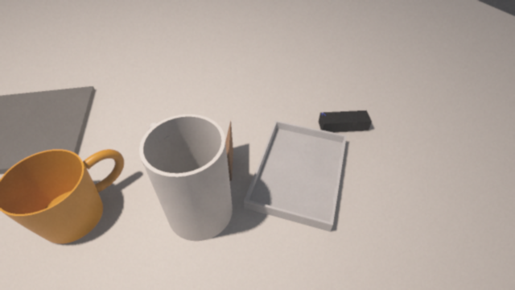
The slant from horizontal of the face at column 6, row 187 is 87 deg.
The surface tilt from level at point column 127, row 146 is 0 deg.
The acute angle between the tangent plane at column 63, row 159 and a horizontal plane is 87 deg.
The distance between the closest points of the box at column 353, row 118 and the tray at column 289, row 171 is 9 mm.
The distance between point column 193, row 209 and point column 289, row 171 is 142 mm.
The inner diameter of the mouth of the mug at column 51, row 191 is 72 mm.
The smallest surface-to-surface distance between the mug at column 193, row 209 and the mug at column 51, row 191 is 37 mm.
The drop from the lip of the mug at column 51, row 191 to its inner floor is 61 mm.
